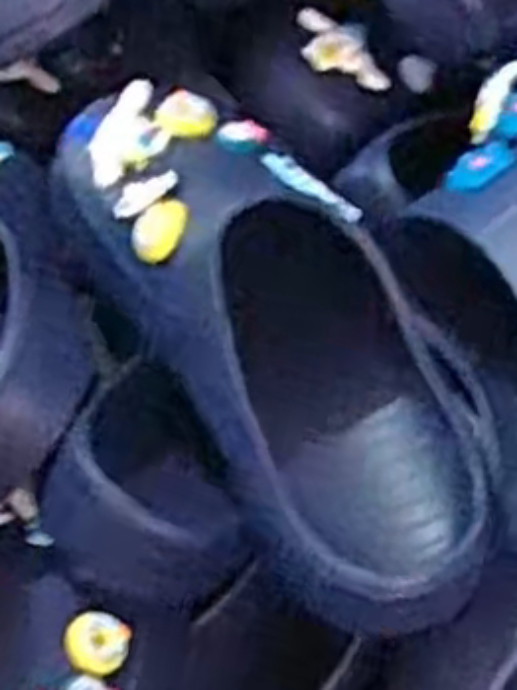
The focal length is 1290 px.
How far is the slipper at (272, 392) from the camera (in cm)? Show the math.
Edge pixels: (125, 87), (455, 613)
Real size across the view ≈ 24.2 cm
Size in the image = √((455 - 125)² + (613 - 87)²) = 621 px
Depth = focal length × real size / size in the image = 1290 × 24.2 / 621 = 50.3 cm
